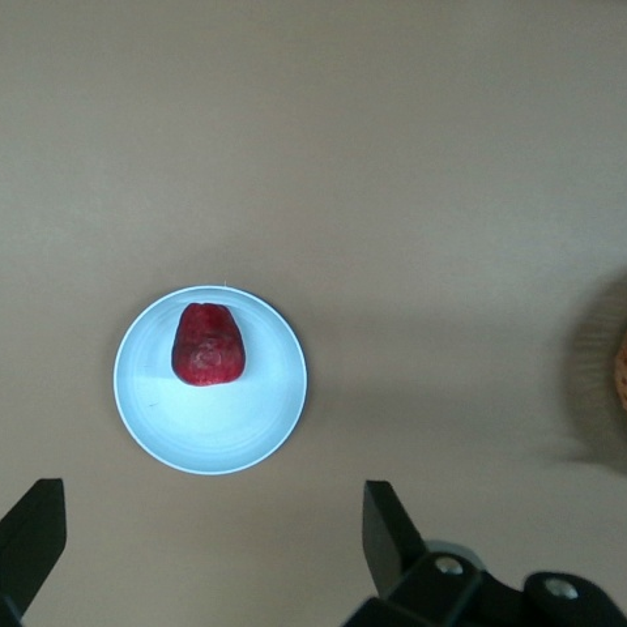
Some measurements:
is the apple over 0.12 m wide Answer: no
